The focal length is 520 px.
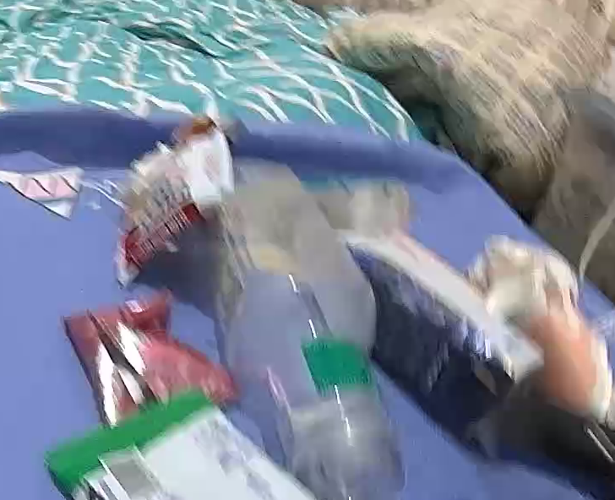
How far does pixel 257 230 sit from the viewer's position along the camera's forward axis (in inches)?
10.02

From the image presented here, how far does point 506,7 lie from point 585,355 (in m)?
0.893

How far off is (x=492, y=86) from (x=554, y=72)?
0.516 ft

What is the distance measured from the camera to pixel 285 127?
52.4cm

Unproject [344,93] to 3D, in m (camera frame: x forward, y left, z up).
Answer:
(0.777, -0.066, 0.241)

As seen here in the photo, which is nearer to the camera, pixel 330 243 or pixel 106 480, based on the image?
pixel 106 480

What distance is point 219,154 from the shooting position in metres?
0.292

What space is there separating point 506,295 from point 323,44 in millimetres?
809

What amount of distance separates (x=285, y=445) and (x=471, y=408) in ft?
0.380

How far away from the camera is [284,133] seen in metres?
0.507

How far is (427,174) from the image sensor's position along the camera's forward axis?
58.9cm

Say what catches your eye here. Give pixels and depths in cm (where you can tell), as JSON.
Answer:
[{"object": "clear plastic bottle", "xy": [297, 340]}, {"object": "teal quilt", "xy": [53, 36], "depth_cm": 88.5}, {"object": "dark red wrapper", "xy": [144, 356], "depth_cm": 20.7}]

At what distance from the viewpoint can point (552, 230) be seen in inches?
29.58

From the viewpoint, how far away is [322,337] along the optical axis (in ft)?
0.678

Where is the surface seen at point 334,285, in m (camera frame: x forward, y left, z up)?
(0.234, -0.012, -0.015)

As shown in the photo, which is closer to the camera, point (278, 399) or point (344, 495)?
point (344, 495)

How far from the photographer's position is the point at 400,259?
10.88 inches

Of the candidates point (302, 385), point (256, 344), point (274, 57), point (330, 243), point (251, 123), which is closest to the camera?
point (302, 385)
